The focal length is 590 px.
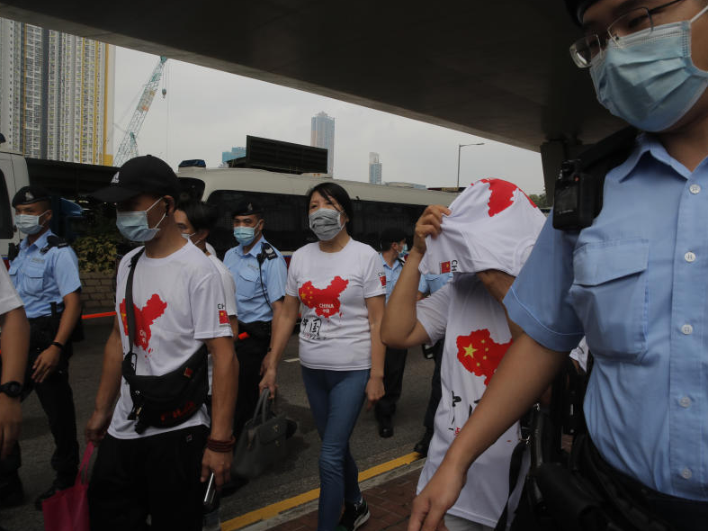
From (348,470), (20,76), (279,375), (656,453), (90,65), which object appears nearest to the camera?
(656,453)

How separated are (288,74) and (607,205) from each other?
53.3 feet

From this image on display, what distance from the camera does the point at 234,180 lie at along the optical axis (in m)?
12.5

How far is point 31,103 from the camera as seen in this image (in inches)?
1675

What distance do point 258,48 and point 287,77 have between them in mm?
2560

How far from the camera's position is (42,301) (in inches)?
191

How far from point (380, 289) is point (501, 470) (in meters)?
1.81

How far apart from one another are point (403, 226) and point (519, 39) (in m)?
5.46

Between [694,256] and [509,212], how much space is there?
124 centimetres

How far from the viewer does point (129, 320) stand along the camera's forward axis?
2755 millimetres

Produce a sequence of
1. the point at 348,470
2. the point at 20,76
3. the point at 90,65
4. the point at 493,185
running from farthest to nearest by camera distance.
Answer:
the point at 90,65
the point at 20,76
the point at 348,470
the point at 493,185

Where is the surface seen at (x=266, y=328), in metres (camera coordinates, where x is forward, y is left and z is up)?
(5.02, 0.73, -0.53)

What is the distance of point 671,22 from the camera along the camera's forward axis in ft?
4.31

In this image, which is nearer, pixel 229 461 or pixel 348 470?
pixel 229 461

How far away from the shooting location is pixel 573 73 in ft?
51.9

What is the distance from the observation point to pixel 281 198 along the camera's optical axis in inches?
523

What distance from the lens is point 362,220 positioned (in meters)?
15.1

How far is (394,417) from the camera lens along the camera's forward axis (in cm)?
657

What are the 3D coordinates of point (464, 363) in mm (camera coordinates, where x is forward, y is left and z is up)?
(2361, -444, -391)

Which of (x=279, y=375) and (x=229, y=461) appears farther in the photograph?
(x=279, y=375)

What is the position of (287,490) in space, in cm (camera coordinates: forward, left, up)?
(459, 51, -174)

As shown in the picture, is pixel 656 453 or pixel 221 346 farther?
pixel 221 346

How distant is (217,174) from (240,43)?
3.72 meters
